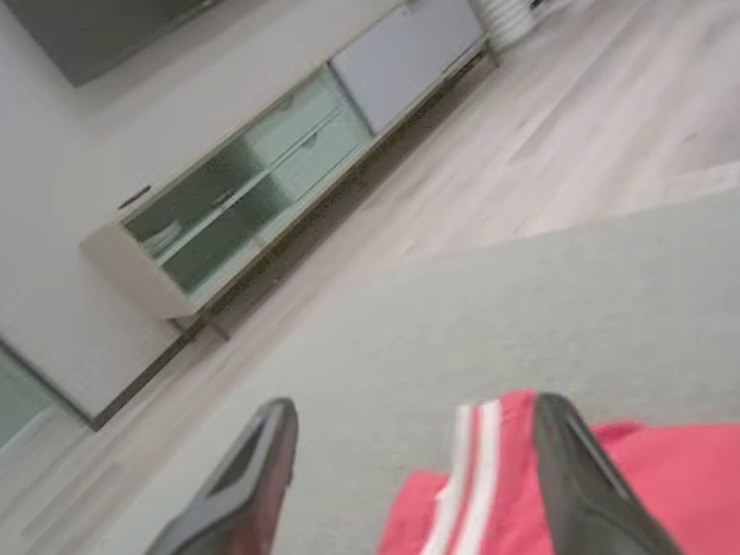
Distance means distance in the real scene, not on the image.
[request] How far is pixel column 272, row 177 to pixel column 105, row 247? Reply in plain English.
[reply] It comes to 0.61 metres.
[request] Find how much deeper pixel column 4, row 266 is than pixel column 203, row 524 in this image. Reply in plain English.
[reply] Something like 1.83 metres.
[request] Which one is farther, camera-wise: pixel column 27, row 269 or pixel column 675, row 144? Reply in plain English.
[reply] It would be pixel column 27, row 269.
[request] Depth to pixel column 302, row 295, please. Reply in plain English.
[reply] Roughly 1.90 metres.
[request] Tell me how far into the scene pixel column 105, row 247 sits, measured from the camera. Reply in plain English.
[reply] Somewhere near 1.94 metres.
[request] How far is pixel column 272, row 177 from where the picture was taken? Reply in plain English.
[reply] It's 2.18 metres away.
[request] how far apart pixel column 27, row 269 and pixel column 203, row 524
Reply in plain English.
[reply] The distance is about 2.15 metres.
